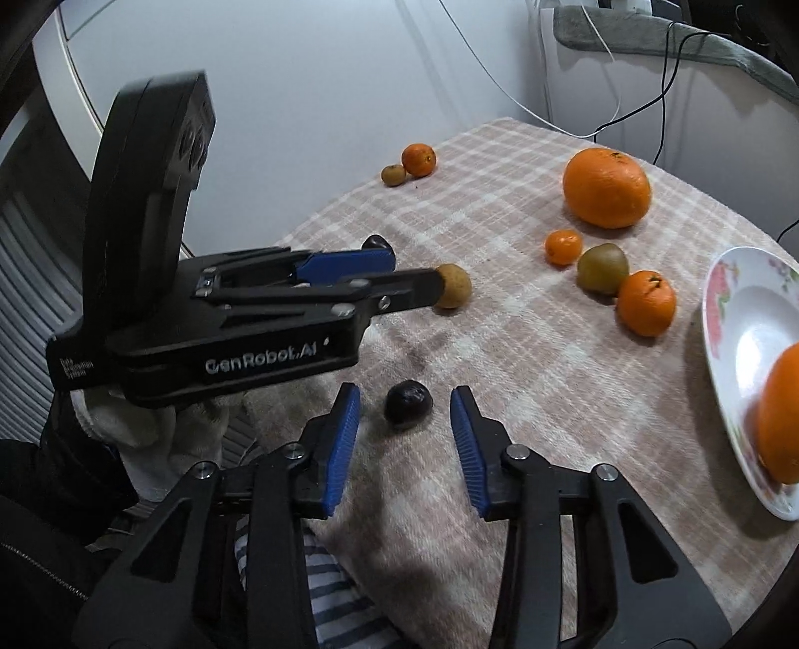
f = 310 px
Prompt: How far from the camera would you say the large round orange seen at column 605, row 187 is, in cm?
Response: About 16.8 centimetres.

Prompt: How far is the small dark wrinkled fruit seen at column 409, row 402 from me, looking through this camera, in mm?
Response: About 141 millimetres.

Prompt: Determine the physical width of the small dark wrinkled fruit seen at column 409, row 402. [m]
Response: About 0.024 metres.

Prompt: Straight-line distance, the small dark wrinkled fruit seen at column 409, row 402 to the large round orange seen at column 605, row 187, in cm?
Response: About 19.3 centimetres.

